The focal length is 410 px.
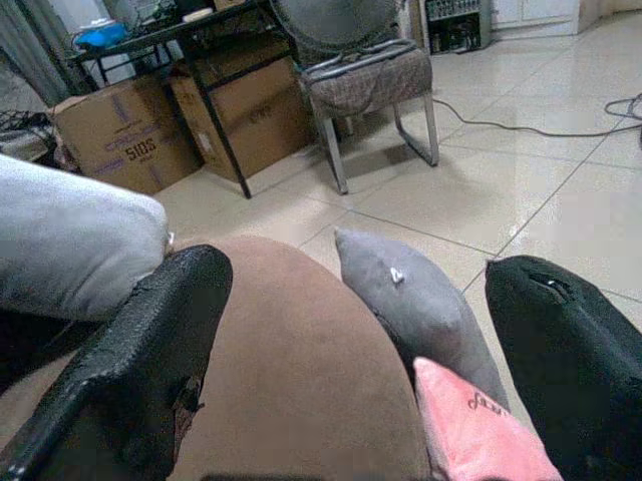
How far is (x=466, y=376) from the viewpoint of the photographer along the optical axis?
21.54 inches

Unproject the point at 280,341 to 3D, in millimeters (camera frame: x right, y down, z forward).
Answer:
(-49, 115, 471)

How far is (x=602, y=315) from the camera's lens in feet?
0.231

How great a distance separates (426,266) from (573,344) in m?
0.516

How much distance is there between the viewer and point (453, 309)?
19.57 inches

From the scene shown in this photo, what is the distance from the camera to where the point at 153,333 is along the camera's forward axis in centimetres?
6.5

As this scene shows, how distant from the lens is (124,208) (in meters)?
0.628

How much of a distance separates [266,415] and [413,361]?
200 mm

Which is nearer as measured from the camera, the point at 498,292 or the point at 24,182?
the point at 498,292

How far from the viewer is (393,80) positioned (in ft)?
4.318

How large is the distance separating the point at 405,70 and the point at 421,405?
3.747 feet

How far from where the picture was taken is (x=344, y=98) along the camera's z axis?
1318 mm

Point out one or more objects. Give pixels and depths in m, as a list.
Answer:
- grey pillow (421, 301): 0.505 m
- pink pillow (480, 431): 0.413 m

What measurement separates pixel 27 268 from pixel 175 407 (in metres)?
0.548

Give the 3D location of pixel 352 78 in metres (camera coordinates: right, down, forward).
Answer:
(0.094, -0.523, 1.314)

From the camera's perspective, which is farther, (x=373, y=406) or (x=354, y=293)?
(x=354, y=293)

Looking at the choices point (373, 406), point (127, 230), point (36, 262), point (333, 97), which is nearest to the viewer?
point (373, 406)

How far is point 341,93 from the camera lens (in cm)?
131.4
